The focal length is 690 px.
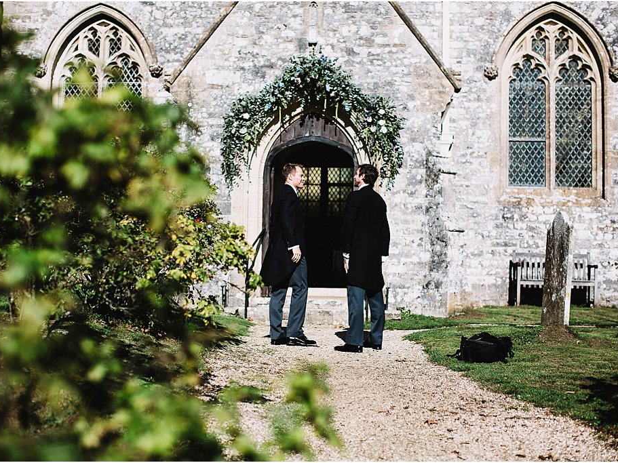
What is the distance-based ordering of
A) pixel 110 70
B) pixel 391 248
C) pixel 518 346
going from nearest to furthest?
pixel 110 70
pixel 518 346
pixel 391 248

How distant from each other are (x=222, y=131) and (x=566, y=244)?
5590mm

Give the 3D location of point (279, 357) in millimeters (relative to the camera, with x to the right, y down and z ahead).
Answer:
(-310, 1337, 7292)

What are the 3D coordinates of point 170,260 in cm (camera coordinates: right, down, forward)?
(-113, 24, 560)

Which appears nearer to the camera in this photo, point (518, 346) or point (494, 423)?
point (494, 423)

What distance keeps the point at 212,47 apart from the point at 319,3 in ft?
6.20

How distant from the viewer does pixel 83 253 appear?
291cm

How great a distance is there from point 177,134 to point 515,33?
45.4 ft

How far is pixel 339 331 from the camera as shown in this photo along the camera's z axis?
9.91 m

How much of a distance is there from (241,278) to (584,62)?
8.68 m

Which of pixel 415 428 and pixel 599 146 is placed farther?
pixel 599 146

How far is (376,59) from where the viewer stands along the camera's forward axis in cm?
1130

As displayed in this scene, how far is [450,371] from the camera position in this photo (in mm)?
6930

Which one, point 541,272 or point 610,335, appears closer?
point 610,335

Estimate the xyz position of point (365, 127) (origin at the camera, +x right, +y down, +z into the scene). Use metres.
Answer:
(0.92, -1.69, 11.23)

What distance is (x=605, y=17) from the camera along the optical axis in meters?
14.2

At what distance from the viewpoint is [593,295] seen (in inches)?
536

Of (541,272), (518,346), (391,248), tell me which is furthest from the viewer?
(541,272)

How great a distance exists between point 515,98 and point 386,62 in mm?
4454

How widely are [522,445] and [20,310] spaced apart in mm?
3367

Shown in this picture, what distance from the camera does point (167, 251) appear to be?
5180 millimetres

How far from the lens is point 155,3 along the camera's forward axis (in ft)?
45.4

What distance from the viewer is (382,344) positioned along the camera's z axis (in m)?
8.53
